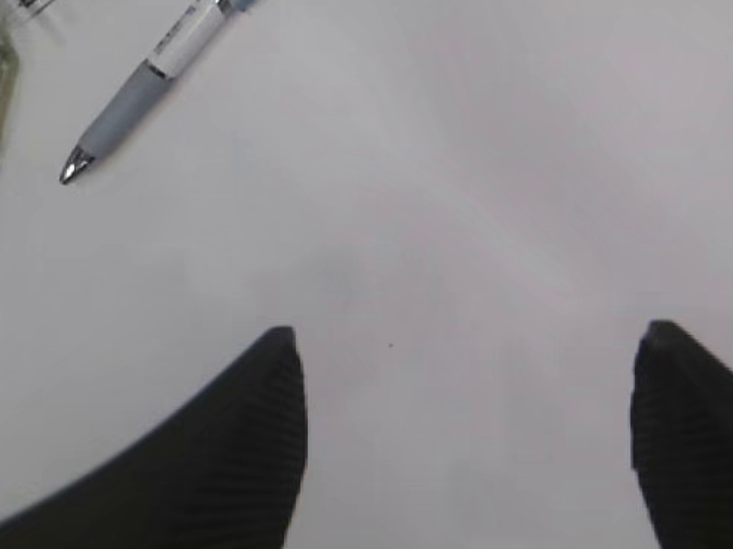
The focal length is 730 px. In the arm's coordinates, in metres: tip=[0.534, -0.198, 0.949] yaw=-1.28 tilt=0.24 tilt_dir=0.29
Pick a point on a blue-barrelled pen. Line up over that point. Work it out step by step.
Blue-barrelled pen: at (195, 20)
Going straight down, the gripper lands at: (457, 183)
Error right in the picture ≈ -0.093 m
Error up in the picture ≈ 0.060 m
Picture right, in the arm's axes = (cos(yaw), sin(yaw)) = (cos(-1.28), sin(-1.28)) = (0.287, -0.958)
Picture up, in the arm's axes = (-sin(yaw), cos(yaw)) = (0.958, 0.287)
Move = error right × picture right + error up × picture up = -0.093 × (0.287, -0.958) + 0.060 × (0.958, 0.287) = (0.031, 0.106) m
Target = tip + move = (0.534, -0.198) + (0.031, 0.106) = (0.565, -0.092) m
Length of the move = √(0.031² + 0.106²) = 0.110 m
Lined up already (within 0.02 m)? 0.110 ≥ 0.02, so no
